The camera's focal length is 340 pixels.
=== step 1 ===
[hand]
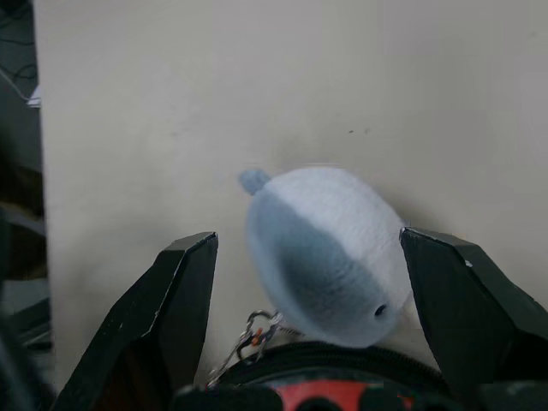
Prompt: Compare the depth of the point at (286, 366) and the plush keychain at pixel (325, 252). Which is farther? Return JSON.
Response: {"result": "point at (286, 366)"}

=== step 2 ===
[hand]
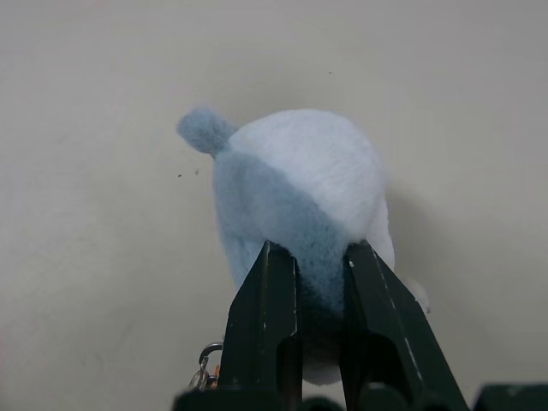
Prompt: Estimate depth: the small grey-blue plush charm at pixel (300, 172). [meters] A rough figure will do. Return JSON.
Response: {"result_m": 0.08}

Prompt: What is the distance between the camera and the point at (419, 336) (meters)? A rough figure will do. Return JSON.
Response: {"result_m": 0.06}

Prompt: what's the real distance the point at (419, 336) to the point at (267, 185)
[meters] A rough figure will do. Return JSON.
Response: {"result_m": 0.04}

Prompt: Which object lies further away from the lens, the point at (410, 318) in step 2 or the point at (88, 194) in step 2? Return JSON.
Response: {"result": "point at (88, 194) in step 2"}

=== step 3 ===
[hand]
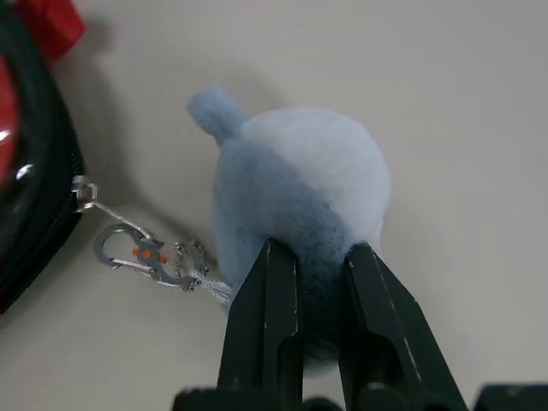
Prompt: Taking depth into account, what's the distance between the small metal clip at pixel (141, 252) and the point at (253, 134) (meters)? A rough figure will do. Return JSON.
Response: {"result_m": 0.08}

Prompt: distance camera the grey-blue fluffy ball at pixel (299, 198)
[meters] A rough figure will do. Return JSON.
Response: {"result_m": 0.08}

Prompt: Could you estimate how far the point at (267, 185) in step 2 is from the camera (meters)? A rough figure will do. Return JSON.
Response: {"result_m": 0.08}

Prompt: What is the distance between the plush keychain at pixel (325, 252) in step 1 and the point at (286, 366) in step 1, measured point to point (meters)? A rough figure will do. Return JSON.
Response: {"result_m": 0.07}

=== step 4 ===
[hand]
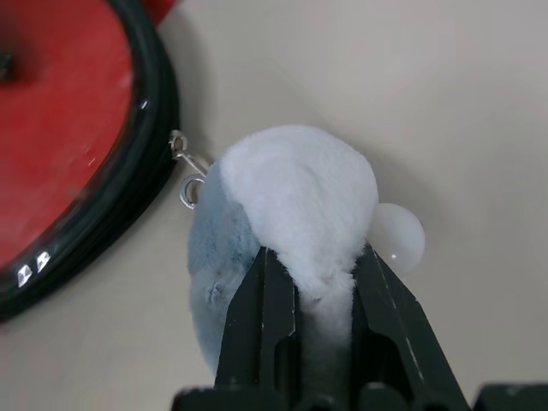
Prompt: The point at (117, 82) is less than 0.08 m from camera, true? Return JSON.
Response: {"result": false}

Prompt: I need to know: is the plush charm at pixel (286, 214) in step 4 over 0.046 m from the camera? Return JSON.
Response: {"result": true}

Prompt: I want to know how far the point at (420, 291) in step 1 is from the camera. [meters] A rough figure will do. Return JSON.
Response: {"result_m": 0.09}

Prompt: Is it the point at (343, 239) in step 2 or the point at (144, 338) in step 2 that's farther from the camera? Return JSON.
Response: {"result": "point at (144, 338) in step 2"}

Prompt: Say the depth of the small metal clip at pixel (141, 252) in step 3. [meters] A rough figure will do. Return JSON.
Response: {"result_m": 0.14}

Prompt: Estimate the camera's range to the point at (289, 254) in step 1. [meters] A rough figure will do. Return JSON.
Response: {"result_m": 0.12}

